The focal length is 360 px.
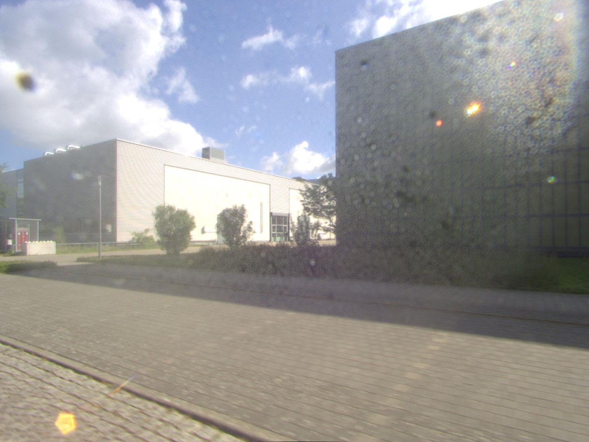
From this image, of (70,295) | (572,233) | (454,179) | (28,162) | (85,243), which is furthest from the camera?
(28,162)

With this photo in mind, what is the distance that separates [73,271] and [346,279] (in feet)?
33.1

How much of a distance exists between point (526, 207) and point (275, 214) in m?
35.5

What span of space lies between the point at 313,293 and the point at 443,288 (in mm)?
3210

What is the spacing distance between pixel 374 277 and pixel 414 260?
1216mm

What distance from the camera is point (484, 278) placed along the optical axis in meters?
8.62

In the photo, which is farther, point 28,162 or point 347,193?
point 28,162

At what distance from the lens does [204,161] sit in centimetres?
3761

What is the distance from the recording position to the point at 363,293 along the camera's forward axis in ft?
26.6

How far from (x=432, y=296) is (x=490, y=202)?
911cm

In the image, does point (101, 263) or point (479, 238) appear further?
point (101, 263)

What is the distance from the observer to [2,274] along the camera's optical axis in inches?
511

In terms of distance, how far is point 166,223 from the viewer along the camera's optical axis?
19686 mm

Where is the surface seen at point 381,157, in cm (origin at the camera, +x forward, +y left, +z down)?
(1740, -417, -295)

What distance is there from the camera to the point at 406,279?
31.5 ft

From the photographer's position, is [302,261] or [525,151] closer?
[302,261]

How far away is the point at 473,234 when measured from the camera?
15.1 meters

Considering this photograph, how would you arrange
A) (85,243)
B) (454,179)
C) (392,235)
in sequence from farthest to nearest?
1. (85,243)
2. (392,235)
3. (454,179)

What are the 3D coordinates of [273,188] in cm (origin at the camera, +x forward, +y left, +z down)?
(4759, 279, -405)

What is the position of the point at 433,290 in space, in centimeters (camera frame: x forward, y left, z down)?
(844, -327, 156)

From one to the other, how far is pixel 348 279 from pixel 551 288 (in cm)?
486

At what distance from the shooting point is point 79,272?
13.2 meters

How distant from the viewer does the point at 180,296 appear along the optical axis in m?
8.18
